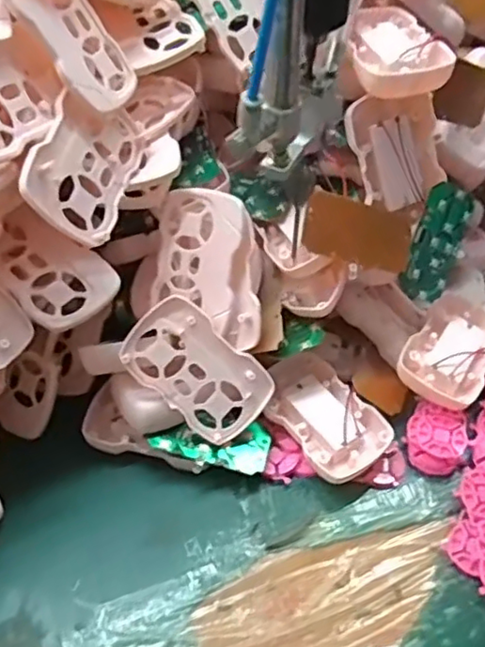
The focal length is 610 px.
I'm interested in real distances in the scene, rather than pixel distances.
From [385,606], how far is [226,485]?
0.375 ft

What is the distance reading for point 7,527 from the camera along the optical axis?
35.6 cm

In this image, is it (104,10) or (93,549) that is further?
(104,10)

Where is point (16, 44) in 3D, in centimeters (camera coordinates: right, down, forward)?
(-11.4, -14.2, 32.1)

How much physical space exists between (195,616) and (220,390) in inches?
4.89

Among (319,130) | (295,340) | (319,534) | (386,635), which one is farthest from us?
(295,340)

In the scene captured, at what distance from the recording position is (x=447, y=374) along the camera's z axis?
0.387m

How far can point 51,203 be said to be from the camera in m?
0.315

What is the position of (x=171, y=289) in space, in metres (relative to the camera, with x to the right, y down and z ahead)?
(-0.044, -0.021, 0.382)

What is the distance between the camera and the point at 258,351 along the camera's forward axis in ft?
1.218

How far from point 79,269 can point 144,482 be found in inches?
5.28

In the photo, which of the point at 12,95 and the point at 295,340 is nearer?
the point at 12,95

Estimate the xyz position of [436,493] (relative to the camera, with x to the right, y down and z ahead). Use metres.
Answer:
(0.118, 0.104, 0.364)

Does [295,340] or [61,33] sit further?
[295,340]

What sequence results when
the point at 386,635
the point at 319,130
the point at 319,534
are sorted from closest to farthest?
1. the point at 319,130
2. the point at 386,635
3. the point at 319,534

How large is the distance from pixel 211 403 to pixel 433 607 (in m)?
0.167

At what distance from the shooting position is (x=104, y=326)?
0.429 metres

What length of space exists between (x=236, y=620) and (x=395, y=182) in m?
0.269

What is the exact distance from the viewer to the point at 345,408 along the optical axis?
384mm

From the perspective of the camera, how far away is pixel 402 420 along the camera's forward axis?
395 millimetres

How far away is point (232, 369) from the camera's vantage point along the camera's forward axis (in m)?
0.367

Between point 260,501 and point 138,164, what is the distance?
0.213 m

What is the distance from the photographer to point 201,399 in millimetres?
370
